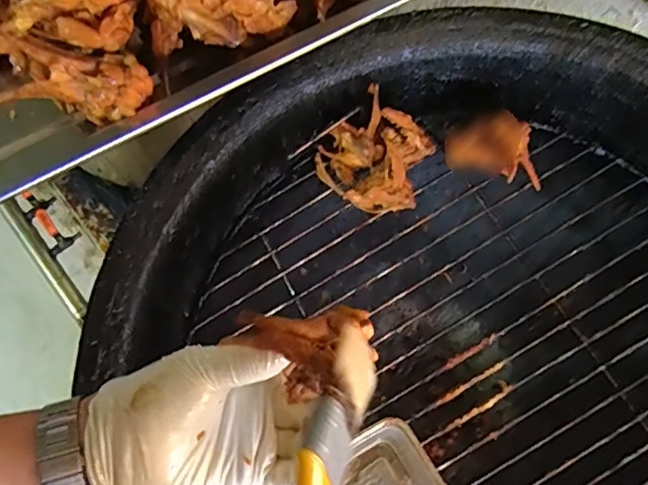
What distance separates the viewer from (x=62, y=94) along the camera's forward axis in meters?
0.284

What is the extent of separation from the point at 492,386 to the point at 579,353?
0.305ft

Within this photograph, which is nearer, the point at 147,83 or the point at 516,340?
the point at 147,83

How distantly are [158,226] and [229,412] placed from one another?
0.785ft

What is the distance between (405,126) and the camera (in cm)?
55.4

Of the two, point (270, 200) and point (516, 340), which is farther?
point (270, 200)

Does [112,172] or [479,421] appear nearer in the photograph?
[479,421]

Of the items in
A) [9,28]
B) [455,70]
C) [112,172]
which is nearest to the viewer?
[9,28]

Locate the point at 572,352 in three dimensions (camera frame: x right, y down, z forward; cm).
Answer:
(24.2, 10.7, 53.8)

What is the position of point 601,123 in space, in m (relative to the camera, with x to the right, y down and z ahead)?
(0.293, -0.126, 0.583)

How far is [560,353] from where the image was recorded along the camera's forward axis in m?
0.538

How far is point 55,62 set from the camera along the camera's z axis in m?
0.273

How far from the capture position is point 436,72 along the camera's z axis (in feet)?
1.901

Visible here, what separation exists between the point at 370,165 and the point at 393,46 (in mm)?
121

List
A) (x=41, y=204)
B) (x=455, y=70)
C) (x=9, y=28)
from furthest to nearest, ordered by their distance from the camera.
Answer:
(x=41, y=204) > (x=455, y=70) > (x=9, y=28)

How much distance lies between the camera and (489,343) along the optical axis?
0.541 metres

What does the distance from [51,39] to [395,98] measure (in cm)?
38.8

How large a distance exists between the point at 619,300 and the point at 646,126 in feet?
0.594

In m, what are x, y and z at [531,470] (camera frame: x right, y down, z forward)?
(0.191, 0.210, 0.510)

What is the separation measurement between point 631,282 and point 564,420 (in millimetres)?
154

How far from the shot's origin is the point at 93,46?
281mm

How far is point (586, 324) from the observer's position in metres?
0.544

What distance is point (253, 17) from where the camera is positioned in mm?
309
